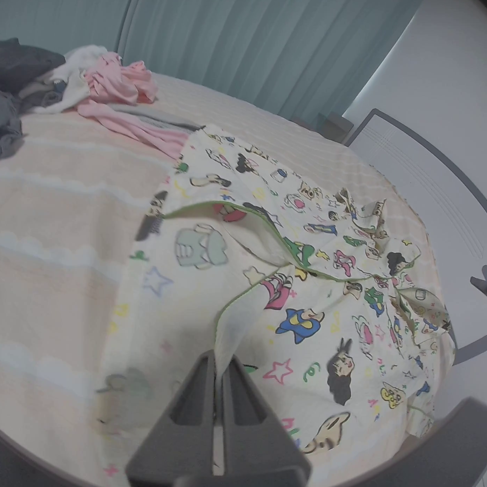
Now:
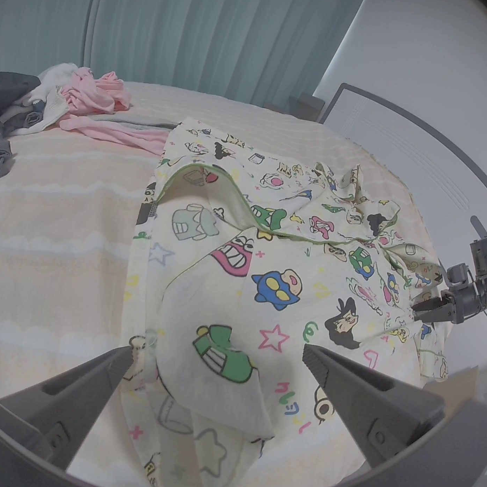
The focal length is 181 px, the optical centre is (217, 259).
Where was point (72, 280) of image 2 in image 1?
[55, 298]
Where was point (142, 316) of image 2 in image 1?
[126, 354]
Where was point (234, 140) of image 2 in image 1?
[258, 151]
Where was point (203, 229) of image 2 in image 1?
[209, 256]
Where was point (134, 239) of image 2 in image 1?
[130, 259]
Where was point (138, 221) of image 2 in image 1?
[137, 237]
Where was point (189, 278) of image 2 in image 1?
[185, 315]
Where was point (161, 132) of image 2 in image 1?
[181, 133]
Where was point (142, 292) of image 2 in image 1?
[130, 326]
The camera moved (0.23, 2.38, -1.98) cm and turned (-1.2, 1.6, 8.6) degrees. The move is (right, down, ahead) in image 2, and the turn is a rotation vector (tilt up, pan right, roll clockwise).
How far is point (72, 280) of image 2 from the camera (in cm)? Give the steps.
Same point in image 1: (55, 298)
Lens distortion: too large to triangulate
Depth ≈ 11.0 cm
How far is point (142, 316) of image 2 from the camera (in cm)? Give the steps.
Same point in image 1: (126, 354)
Lens distortion: too large to triangulate
Depth ≈ 11.3 cm
